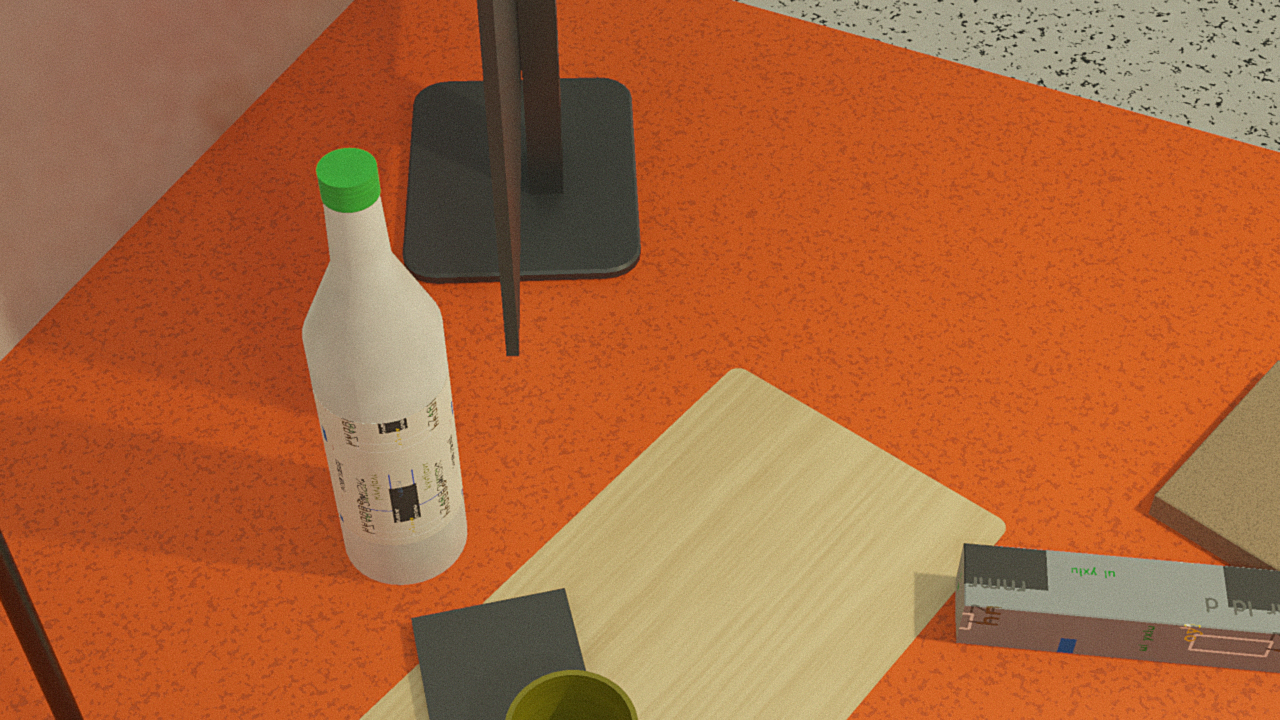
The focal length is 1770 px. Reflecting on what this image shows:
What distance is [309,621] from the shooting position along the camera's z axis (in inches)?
41.54

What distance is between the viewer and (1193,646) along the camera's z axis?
101.9 cm

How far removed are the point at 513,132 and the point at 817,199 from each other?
31.2 centimetres

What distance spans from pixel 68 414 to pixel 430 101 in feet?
1.25

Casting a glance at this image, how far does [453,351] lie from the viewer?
3.953 ft

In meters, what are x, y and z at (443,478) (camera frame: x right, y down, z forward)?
(-0.114, 0.069, 1.025)

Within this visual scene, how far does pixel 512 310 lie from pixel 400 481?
0.12 metres

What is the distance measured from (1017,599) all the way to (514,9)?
494 mm

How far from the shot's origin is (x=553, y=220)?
1279 millimetres

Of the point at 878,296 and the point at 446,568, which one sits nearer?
the point at 446,568

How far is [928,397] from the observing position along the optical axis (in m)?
1.18

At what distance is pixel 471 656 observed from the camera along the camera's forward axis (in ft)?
3.38

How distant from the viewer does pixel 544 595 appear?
3.470 feet

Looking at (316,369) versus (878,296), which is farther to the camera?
(878,296)

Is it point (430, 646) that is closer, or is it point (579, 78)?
point (430, 646)

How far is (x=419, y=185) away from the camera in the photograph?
130.5cm

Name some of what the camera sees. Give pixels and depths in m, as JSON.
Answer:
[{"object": "monitor", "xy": [557, 183], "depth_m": 1.292}]

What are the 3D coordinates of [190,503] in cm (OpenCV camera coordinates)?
(-28.4, 9.1, 111.6)
